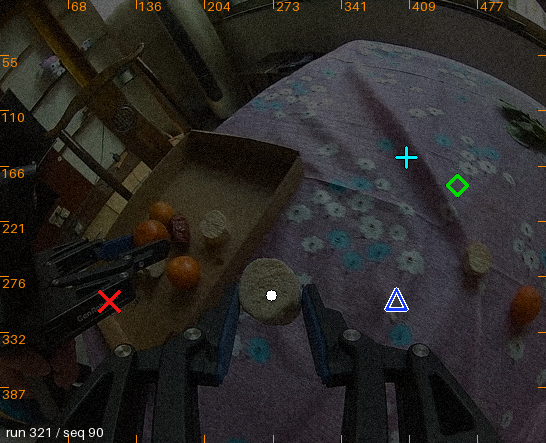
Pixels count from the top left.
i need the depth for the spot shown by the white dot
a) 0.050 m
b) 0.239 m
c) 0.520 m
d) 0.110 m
d) 0.110 m
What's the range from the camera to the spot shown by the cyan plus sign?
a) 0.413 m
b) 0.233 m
b) 0.233 m
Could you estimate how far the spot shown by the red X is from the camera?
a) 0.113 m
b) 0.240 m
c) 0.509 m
a) 0.113 m
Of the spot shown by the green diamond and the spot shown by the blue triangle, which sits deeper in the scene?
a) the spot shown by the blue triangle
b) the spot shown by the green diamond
b) the spot shown by the green diamond
